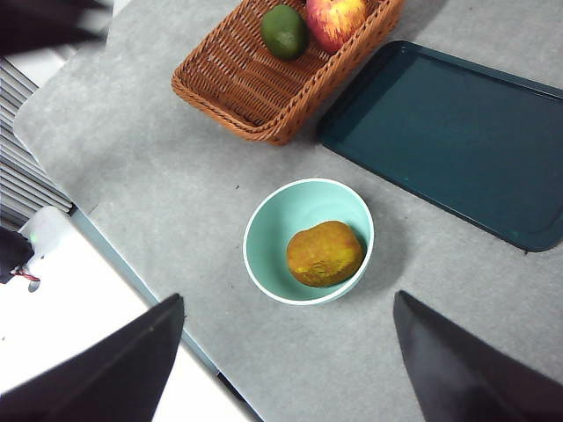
> left or right of the gripper, the tray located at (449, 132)?
right
> how far r the fingers from the bowl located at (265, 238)
Answer in millimetres.
267
> Estimate how much forward motion is left before the fingertips draw even with the kiwi. Answer in millimetres.
207
> how much further does the gripper need to advance to be level with the basket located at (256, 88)
Answer in millimetres.
437
> The basket is the target. How far do I shift sideways and vertically to align? Answer in millimetres. Positive means right and up.
(-42, 33)
> Which direction, left or right, aligns the end effector with the kiwi?
right
